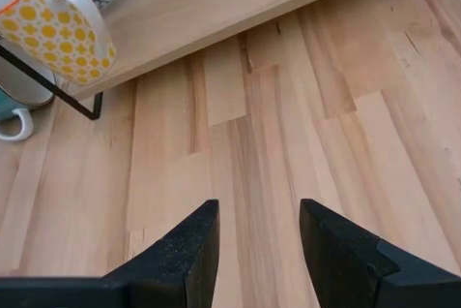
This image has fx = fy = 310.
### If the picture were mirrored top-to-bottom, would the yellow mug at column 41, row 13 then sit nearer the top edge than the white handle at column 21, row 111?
no

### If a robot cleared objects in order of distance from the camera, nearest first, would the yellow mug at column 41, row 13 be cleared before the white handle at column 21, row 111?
yes

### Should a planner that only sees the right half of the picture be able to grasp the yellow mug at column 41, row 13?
no

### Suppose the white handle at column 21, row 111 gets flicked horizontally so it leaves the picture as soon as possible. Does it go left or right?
left

